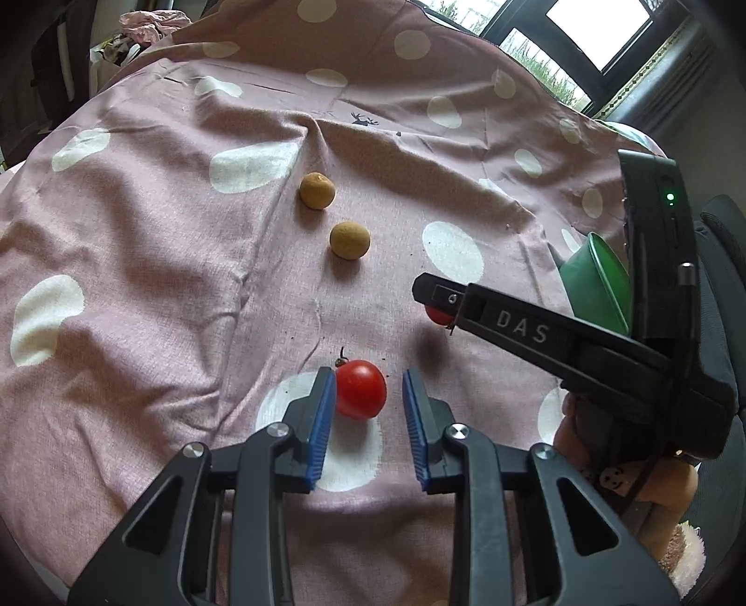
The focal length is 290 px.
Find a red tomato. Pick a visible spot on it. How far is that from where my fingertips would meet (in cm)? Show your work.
Where the fingertips would meet: pixel (373, 379), depth ≈ 13.1 cm
Red tomato: pixel (360, 389), depth ≈ 11.4 cm
Forward = object depth - fingertip depth = 11.4 - 13.1 = -1.7 cm
Right of the fingertips ≈ -0.5 cm
Down from the fingertips ≈ 0.0 cm
Straight-line distance = √(forward² + right² + down²) = √((-1.7)² + (-0.5)² + 0.0²) = 1.8 cm
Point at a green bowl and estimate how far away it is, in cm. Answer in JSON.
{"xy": [595, 286], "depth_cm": 20.8}
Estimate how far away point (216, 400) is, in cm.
9.3
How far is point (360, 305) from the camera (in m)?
0.175
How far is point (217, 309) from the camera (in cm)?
10.7
